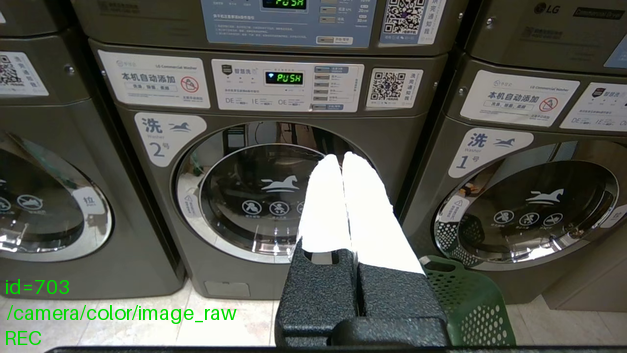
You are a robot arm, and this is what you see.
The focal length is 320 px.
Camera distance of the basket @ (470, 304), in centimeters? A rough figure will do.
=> That's 112 cm.
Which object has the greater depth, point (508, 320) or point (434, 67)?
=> Point (508, 320) sits farther back.
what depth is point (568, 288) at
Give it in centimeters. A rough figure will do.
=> About 122 cm.
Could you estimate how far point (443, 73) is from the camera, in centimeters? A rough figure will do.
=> About 70 cm from the camera.
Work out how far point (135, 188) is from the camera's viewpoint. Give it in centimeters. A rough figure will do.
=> Point (135, 188) sits about 86 cm away.
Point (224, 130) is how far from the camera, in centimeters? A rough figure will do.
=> Roughly 68 cm.
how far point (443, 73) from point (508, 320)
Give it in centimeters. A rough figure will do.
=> I get 74 cm.
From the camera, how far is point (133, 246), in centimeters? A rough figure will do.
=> Maybe 100 cm.
